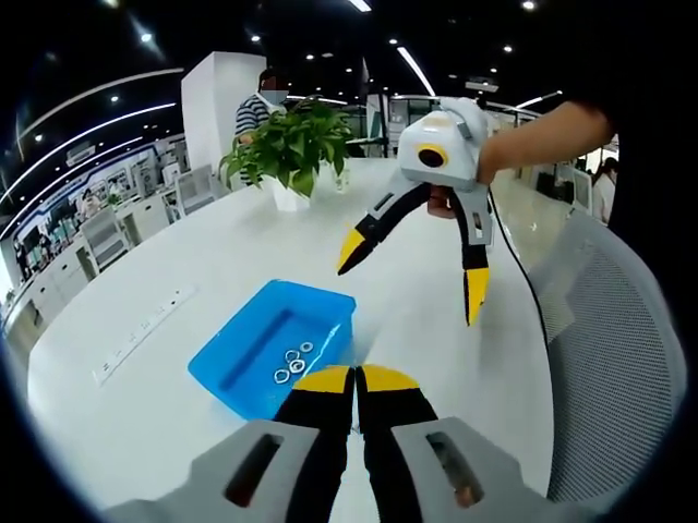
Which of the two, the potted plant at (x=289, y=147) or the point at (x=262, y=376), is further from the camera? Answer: potted plant at (x=289, y=147)
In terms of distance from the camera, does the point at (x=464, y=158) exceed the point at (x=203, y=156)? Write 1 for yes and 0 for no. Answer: 0
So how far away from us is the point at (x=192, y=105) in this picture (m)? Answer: 2.11
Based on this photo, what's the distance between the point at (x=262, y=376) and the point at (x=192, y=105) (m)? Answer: 3.78
